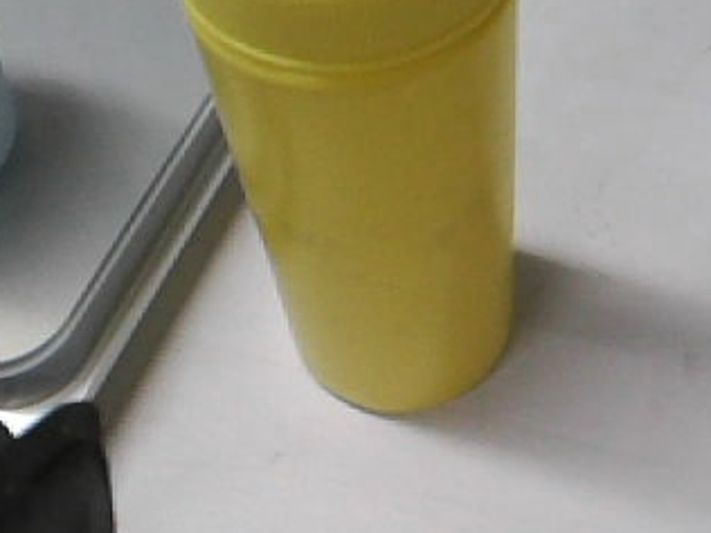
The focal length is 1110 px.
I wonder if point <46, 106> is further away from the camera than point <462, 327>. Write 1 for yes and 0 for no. 1
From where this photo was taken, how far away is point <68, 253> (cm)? 30.3 cm
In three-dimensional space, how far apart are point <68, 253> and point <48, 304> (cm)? 1.5 cm
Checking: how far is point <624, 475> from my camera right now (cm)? 29.1 cm
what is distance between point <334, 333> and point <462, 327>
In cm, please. 3.2 cm
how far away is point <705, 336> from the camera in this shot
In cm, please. 30.9 cm
